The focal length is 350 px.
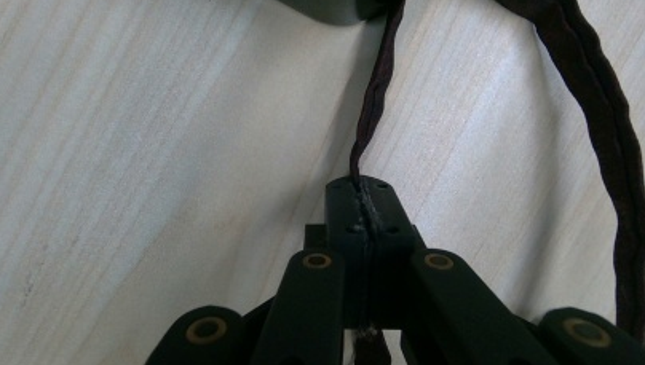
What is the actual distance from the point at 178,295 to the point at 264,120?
0.199 ft

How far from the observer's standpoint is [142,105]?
0.101 m

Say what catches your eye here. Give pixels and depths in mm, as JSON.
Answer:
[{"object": "thin dark strap", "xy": [375, 94], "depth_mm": 108}]

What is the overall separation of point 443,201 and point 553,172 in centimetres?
4.0

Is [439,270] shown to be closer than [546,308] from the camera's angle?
Yes

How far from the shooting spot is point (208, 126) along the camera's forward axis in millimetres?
104

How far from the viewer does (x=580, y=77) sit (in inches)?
4.32

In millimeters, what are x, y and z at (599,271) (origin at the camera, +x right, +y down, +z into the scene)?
(98, 32, 121)

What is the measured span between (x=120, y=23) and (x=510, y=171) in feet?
0.423

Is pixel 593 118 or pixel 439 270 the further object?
pixel 593 118

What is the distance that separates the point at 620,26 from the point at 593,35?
2.1cm

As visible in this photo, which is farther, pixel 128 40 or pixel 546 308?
pixel 546 308

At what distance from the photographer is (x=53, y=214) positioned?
101 millimetres

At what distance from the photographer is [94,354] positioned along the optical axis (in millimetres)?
106

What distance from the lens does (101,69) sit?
0.099 m

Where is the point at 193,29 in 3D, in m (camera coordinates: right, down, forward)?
(-0.038, -0.045, 0.101)

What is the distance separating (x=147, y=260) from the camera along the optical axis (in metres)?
0.105

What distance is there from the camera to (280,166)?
0.107 metres
